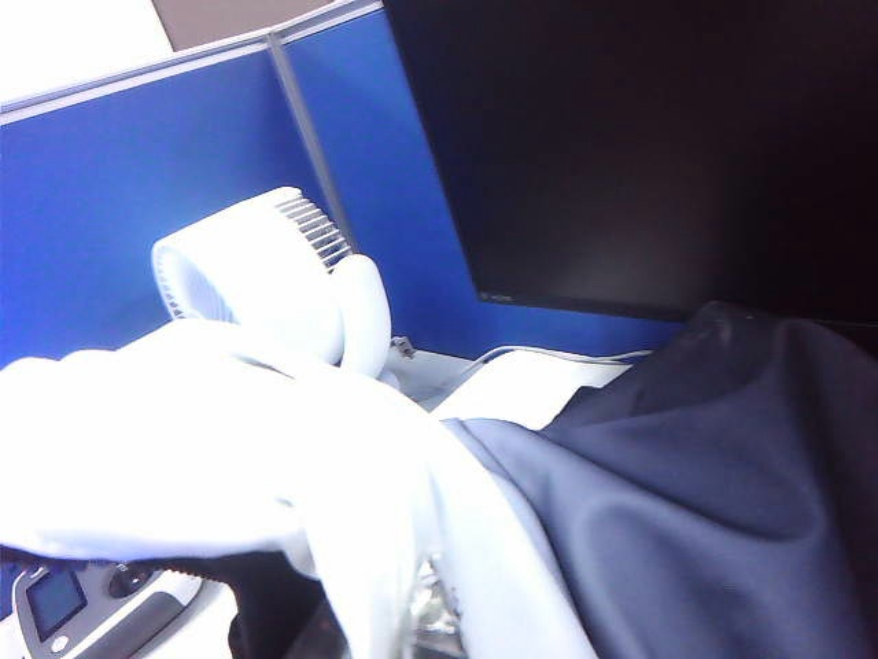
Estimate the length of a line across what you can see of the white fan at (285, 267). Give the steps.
Real size ~ 23.8 cm
Endpoints: (172, 234), (385, 297)
Size in pixels = sqrt((385 - 172)**2 + (297 - 234)**2) = 222 px
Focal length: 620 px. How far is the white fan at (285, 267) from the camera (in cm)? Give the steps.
Depth = focal length * real size / size in pixels = 620 * 23.8 / 222 = 66.5 cm
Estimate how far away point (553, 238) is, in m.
0.458
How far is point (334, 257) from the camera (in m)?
0.694
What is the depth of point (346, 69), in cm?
85.3
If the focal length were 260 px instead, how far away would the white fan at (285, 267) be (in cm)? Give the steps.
Depth = focal length * real size / size in pixels = 260 * 23.8 / 222 = 27.9 cm
